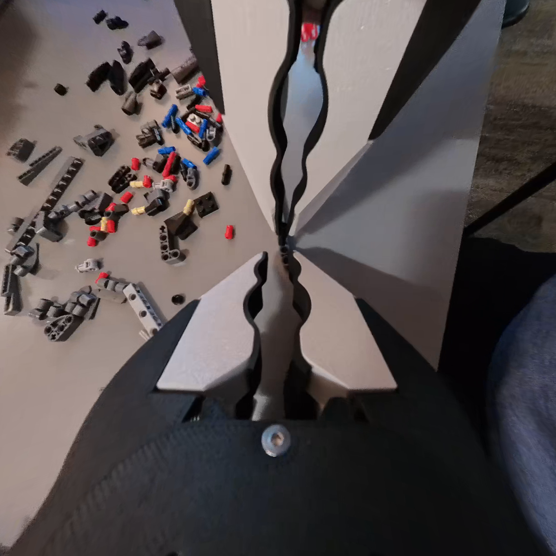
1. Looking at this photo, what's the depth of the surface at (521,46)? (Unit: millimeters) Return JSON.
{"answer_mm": 1005}
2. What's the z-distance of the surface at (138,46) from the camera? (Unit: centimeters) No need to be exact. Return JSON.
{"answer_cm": 25}
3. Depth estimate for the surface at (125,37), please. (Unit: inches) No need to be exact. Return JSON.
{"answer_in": 10}
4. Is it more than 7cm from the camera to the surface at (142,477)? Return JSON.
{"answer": false}
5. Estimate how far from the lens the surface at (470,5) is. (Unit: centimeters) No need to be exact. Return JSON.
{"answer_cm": 6}
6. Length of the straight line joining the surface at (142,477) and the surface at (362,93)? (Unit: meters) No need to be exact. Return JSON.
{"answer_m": 0.12}
